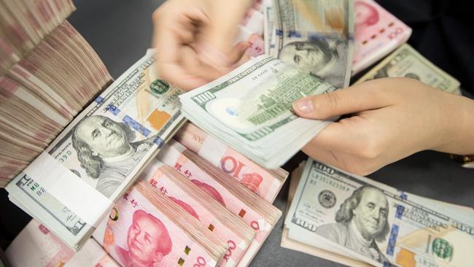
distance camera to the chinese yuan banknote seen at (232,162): 29 centimetres
